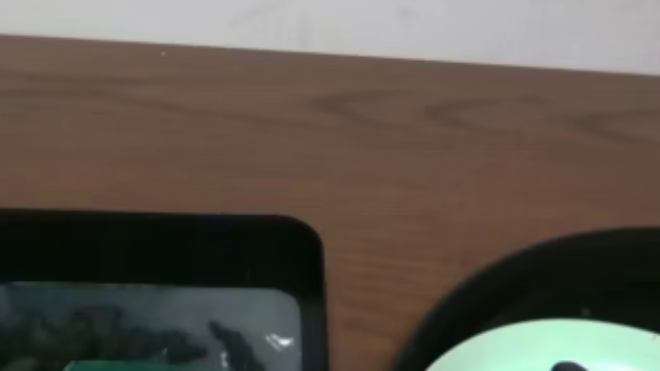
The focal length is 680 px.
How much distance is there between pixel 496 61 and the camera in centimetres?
60.2

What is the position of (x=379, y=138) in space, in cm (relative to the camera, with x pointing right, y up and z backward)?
(3.5, 3.4, -49.2)

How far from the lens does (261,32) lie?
0.598 meters

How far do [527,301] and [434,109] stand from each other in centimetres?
21.7

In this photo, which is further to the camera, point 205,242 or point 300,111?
point 300,111

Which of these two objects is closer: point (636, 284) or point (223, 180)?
point (636, 284)

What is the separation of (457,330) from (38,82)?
0.400m

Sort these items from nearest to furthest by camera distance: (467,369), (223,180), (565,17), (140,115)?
(467,369), (223,180), (140,115), (565,17)

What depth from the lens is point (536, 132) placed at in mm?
513

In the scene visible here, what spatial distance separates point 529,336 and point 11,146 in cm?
35.8

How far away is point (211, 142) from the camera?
1.559 ft

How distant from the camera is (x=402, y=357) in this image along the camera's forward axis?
30.2 cm

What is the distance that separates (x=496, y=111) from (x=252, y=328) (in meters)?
0.294

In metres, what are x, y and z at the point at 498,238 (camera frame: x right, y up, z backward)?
(0.098, -0.031, -0.404)

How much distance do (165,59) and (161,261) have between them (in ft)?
0.960

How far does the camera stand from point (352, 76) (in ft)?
1.898

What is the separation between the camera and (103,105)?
514mm

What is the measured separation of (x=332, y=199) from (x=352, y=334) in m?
0.113

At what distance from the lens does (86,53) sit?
59.5 centimetres

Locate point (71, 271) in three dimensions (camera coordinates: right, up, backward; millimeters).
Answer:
(-134, -45, -345)

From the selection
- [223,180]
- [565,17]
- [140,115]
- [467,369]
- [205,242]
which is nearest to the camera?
[467,369]

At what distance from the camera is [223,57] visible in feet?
1.967

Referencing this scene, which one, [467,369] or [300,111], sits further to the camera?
[300,111]
